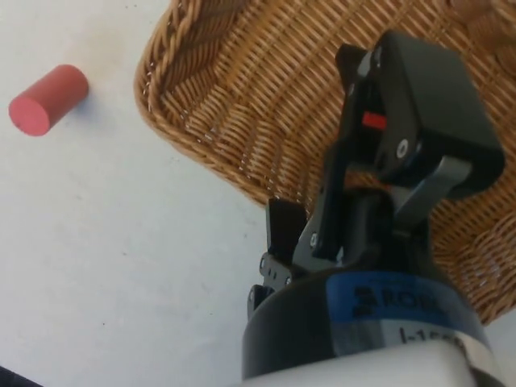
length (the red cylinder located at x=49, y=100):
6.3 centimetres
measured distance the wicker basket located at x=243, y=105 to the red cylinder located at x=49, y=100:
12.8 centimetres
